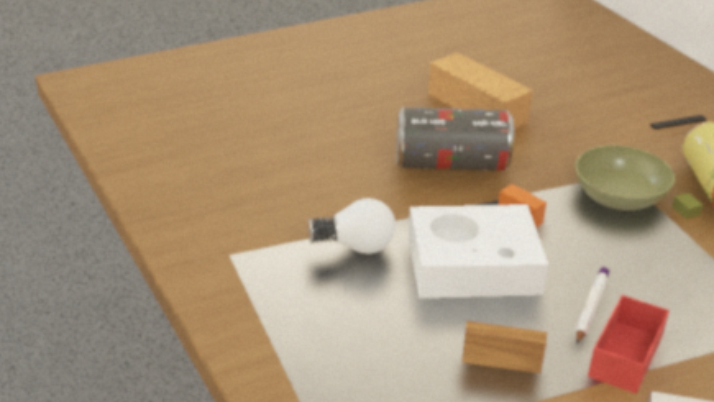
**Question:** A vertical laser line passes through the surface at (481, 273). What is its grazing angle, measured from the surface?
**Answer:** about 3°

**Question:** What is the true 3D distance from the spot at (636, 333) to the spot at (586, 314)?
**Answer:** about 47 millimetres

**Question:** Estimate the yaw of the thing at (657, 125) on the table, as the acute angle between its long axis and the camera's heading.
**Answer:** about 69°

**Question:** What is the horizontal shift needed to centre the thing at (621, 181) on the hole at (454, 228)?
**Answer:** about 232 millimetres

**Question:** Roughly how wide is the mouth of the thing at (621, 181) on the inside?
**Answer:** about 101 millimetres

